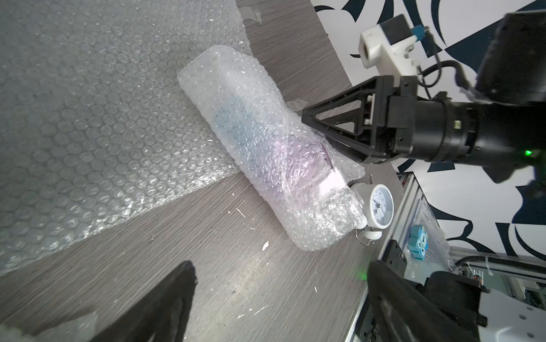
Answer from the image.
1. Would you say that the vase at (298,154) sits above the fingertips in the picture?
Yes.
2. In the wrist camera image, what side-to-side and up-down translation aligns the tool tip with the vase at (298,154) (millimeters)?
20 mm to the right, 9 mm up.
